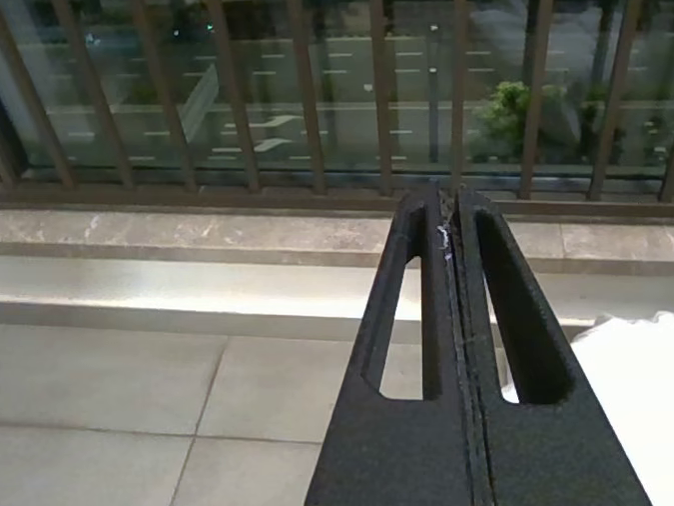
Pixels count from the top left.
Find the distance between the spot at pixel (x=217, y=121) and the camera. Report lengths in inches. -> ~47.5 in.
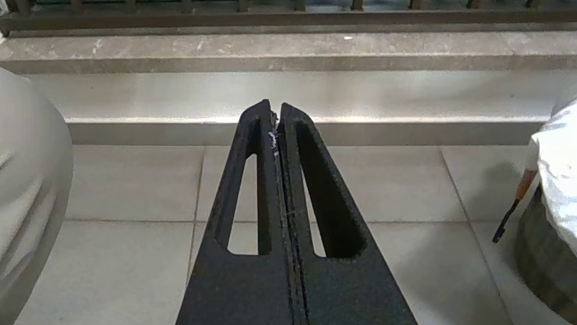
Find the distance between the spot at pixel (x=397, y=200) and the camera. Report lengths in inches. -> ~42.9 in.
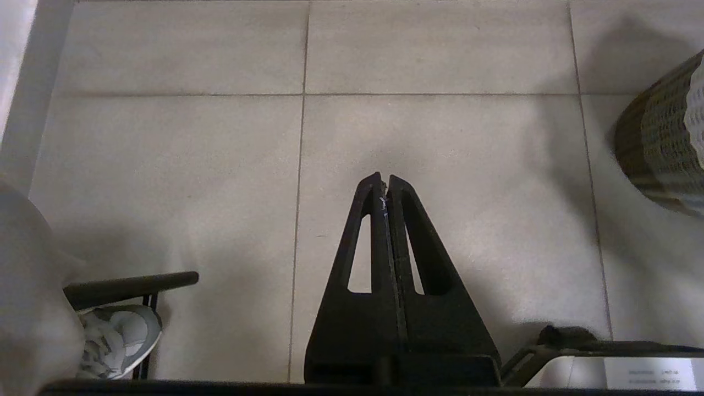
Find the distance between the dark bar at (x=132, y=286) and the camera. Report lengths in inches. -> ~21.6 in.
